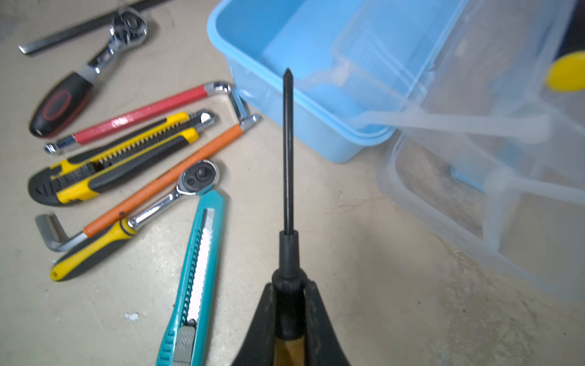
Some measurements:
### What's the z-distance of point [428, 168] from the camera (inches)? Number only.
8.4

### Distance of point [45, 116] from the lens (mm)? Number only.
190

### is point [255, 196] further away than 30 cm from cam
Nope.

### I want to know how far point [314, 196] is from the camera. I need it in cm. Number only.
20.2

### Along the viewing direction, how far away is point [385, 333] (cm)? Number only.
17.9

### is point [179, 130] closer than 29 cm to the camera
Yep.

